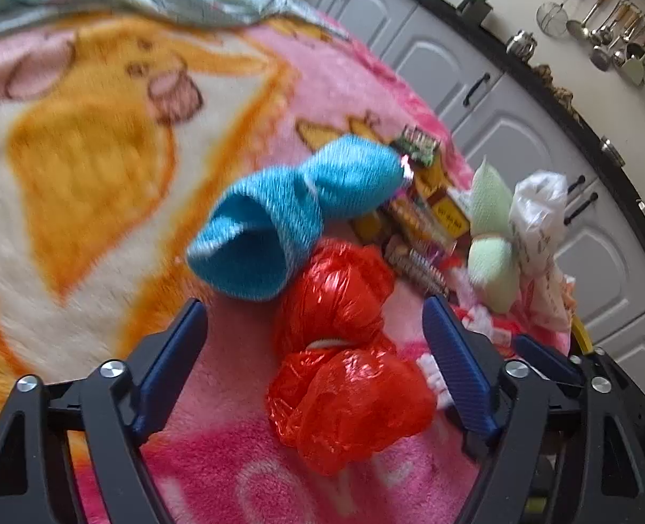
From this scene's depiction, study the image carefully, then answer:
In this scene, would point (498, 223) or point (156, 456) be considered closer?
point (156, 456)

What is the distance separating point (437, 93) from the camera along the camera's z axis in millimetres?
893

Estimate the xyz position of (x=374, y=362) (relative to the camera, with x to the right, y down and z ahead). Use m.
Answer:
(0.018, 0.036, 0.111)

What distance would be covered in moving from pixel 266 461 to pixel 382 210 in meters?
0.20

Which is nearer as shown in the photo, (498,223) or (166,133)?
(166,133)

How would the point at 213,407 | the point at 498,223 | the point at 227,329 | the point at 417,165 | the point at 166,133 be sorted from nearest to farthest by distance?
1. the point at 213,407
2. the point at 227,329
3. the point at 166,133
4. the point at 498,223
5. the point at 417,165

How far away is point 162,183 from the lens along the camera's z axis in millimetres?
175

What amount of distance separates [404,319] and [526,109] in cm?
82.7

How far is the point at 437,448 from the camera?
0.563 feet

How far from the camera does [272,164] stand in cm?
23.2

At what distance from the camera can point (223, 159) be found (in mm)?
209

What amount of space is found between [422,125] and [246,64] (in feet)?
0.83

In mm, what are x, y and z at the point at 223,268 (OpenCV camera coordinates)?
(-49, 4, 158)

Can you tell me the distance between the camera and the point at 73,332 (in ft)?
0.37

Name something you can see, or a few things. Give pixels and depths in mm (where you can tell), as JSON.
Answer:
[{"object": "white plastic bag", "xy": [541, 213], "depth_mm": 212}, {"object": "blue knitted sleeve", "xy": [291, 213], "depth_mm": 152}, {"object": "green net pouch", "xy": [493, 245]}, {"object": "pink blanket", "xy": [46, 149], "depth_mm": 140}, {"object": "crumpled red plastic bag", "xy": [344, 362], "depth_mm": 114}]

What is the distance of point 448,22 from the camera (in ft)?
2.50

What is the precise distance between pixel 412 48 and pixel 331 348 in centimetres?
110.4

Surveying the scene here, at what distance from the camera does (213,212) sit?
0.15 m
